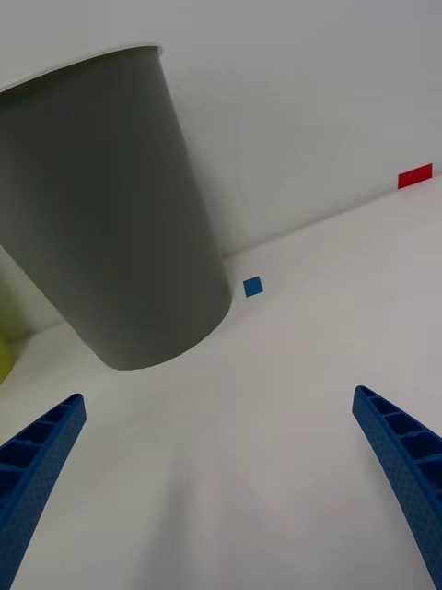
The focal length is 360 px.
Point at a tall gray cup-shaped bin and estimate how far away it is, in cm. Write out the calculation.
Location: (98, 187)
Endpoints: (56, 70), (145, 366)
Size in the image = sqrt((145 - 56)**2 + (366 - 70)**2) = 309 px
True size ~ 23.2 cm
Distance from the camera = focal length * true size / size in the image = 360 * 23.2 / 309 = 27.0 cm
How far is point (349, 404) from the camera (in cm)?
21.6
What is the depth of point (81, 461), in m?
0.259
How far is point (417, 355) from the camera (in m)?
0.228
